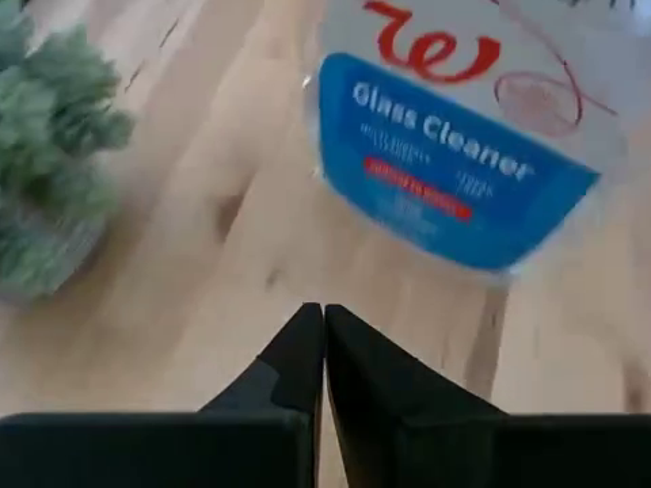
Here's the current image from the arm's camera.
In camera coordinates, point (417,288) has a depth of 20.1 centimetres.
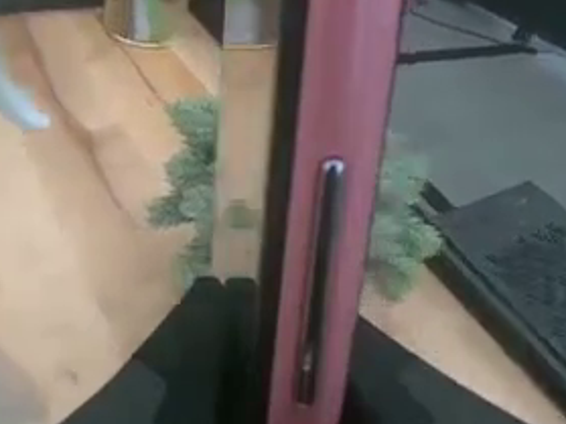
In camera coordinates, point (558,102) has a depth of 232.4 centimetres.
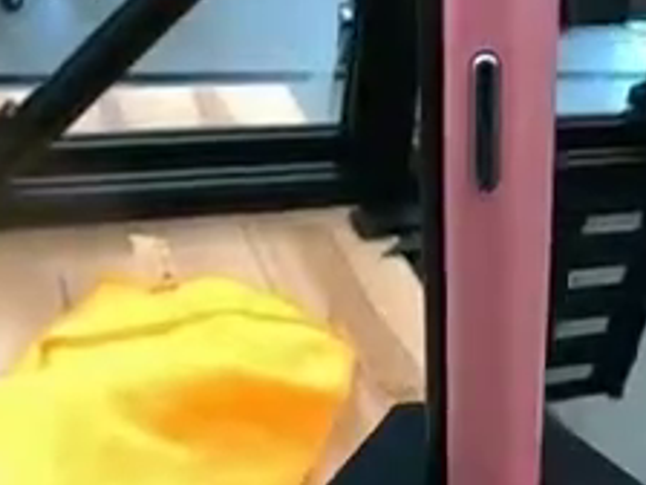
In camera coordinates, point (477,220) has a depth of 7.4 centimetres.
